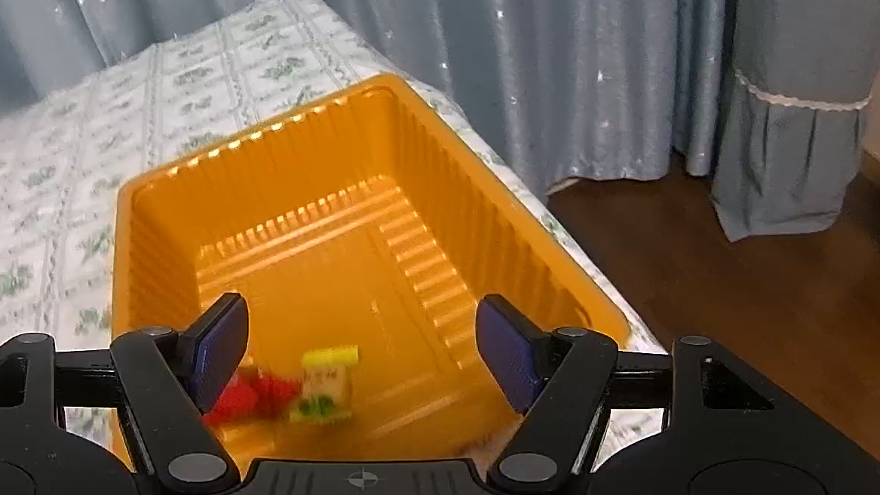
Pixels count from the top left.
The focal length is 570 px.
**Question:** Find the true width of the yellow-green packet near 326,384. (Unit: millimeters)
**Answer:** 26 mm

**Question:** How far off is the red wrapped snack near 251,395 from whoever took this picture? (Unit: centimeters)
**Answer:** 26.4 cm

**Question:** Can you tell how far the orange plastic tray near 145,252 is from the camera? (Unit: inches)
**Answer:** 13.3 in

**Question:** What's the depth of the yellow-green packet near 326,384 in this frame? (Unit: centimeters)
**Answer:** 27.1 cm

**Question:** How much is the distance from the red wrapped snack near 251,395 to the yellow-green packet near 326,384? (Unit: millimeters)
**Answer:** 38 mm

